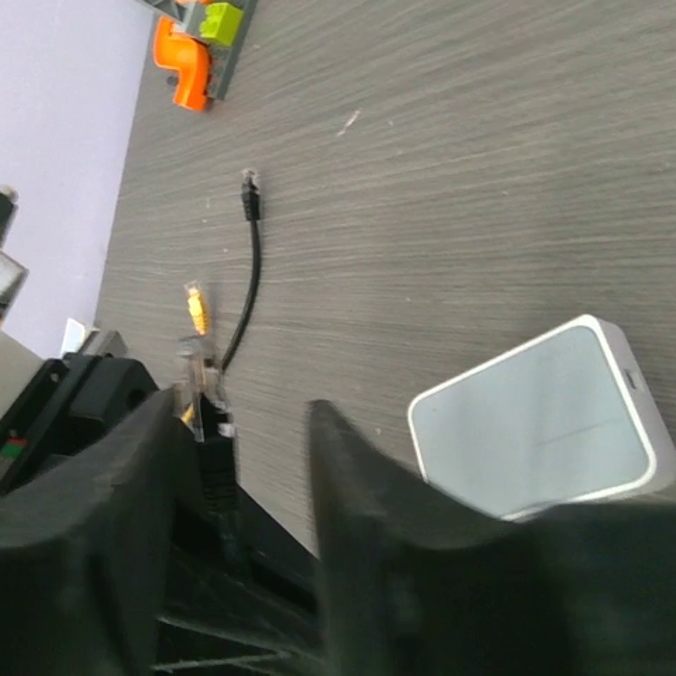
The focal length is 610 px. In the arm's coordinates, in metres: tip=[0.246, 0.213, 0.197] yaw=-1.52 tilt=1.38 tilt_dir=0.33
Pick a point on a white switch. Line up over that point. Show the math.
White switch: at (541, 416)
Where the gripper would land: (240, 408)
Gap right in the picture ≈ -0.013 m (as if seen from straight overhead; perspective puts the point's pixel right of the landing spot)
Gap up in the picture ≈ 0.022 m
Picture right, in the arm's axes = (cos(yaw), sin(yaw)) = (cos(-1.52), sin(-1.52)) = (0.051, -0.999)
Picture up, in the arm's axes = (-sin(yaw), cos(yaw)) = (0.999, 0.051)
Move = gap right × picture right + gap up × picture up = -0.013 × (0.051, -0.999) + 0.022 × (0.999, 0.051) = (0.021, 0.014) m
New position = tip + move = (0.246, 0.213) + (0.021, 0.014) = (0.267, 0.227) m
Distance to move = √(0.021² + 0.014²) = 0.025 m
Lined up before moving (within 0.02 m)? 0.025 ≥ 0.02, so no
